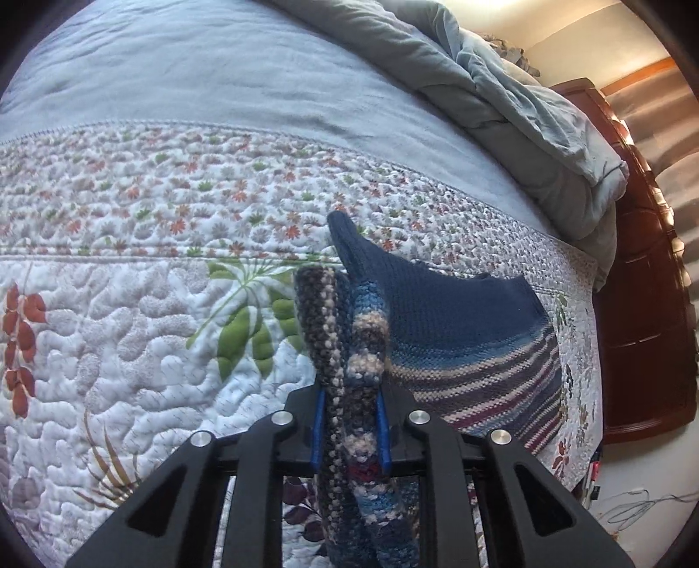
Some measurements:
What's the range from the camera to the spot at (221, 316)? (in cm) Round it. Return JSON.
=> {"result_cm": 18}
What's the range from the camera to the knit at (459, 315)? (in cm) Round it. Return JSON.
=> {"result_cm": 25}
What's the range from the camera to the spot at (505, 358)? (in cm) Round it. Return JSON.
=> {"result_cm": 26}
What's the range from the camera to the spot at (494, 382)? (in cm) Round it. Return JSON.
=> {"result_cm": 24}
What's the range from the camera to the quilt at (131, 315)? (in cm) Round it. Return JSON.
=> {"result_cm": 14}
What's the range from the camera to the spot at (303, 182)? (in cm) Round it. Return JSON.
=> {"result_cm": 25}
